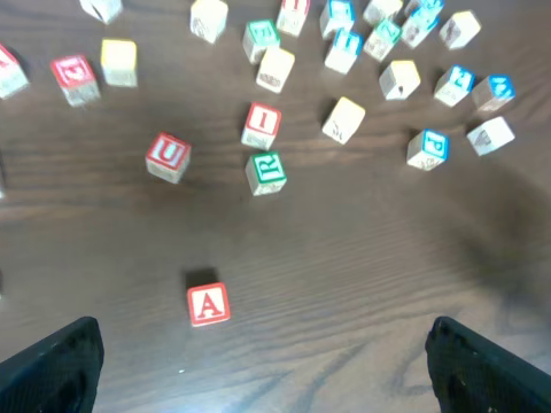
Comparing the surface at x=246, y=329 with the surface at x=543, y=365, the object at greater depth is the surface at x=543, y=365.
From the camera's viewpoint, the closer of the surface at x=355, y=101 and the surface at x=144, y=212 is the surface at x=144, y=212.
Depth-wise, of the surface at x=98, y=279 and the surface at x=397, y=31, the nearer is the surface at x=98, y=279.
The surface at x=355, y=101 and the surface at x=98, y=279 are 33.2 cm apart.
From where the picture was taken, the surface at x=362, y=369 is about 34.3 cm away.
The 3D distance between the surface at x=144, y=212 and the surface at x=246, y=329 comes to 14.0 cm.
